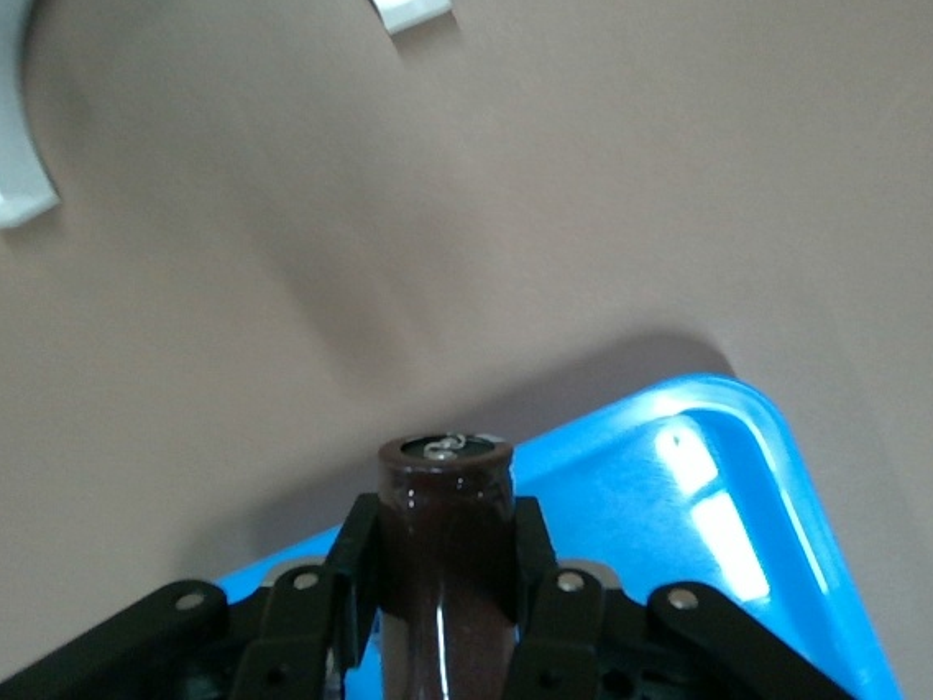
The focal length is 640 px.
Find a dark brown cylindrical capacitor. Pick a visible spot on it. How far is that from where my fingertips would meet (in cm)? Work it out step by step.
Where the fingertips would meet: at (448, 553), depth ≈ 16.4 cm
Dark brown cylindrical capacitor: at (447, 531), depth ≈ 12.6 cm
Forward = object depth − fingertip depth = 12.6 − 16.4 = -3.8 cm
Right of the fingertips ≈ 0.2 cm
Down from the fingertips ≈ -1.9 cm
Total distance = √(forward² + right² + down²) = √((-3.8)² + 0.2² + (-1.9)²) = 4.3 cm
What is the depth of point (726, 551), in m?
0.276
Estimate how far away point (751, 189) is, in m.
0.251
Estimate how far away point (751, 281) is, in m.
0.257
